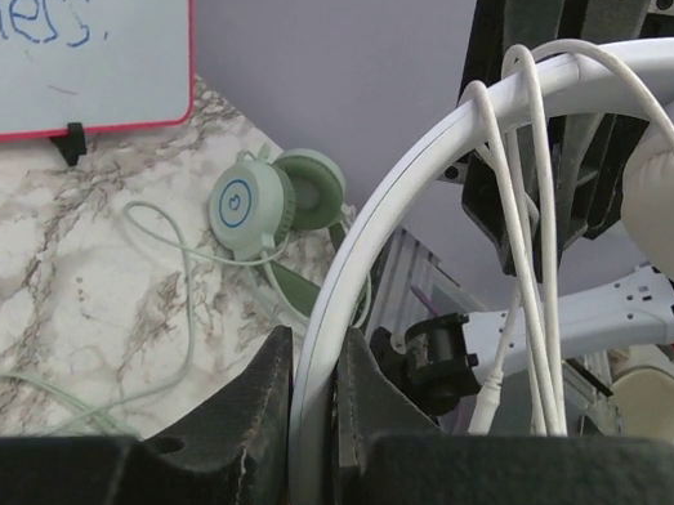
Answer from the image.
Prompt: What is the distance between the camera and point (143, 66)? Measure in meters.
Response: 0.585 m

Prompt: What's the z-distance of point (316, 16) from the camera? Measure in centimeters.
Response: 71.6 cm

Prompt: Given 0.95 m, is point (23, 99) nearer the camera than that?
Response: yes

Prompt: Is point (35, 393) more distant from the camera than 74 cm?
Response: no

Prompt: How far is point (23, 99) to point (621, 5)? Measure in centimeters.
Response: 48.5 cm

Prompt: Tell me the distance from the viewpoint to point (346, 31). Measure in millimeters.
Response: 717 mm

